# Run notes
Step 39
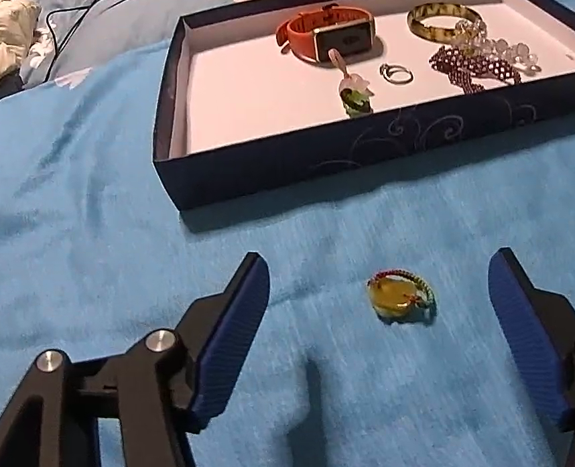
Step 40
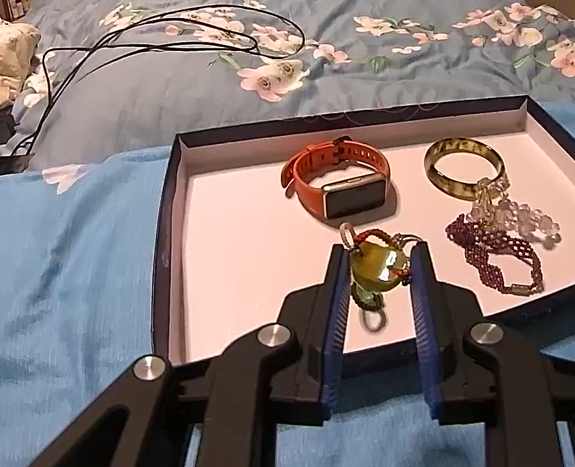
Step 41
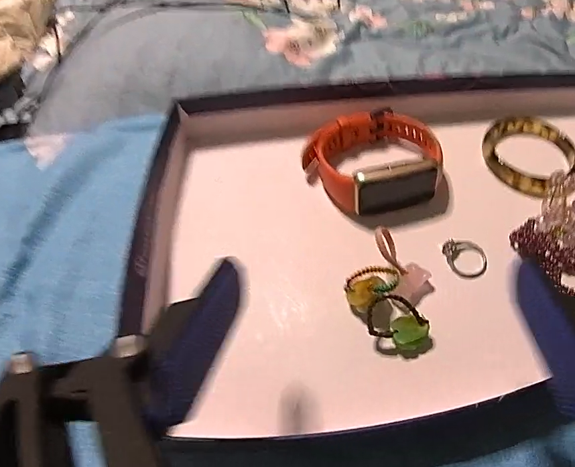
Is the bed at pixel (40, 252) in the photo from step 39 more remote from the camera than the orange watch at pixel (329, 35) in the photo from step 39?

No

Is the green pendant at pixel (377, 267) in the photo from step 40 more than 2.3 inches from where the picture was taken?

Yes

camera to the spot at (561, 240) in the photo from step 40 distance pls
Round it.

Approx. 9 inches

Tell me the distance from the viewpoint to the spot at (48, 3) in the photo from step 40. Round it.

Approx. 45 inches

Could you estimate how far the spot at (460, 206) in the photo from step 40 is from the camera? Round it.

Approx. 10 inches

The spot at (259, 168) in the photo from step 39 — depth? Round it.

Approx. 7 inches

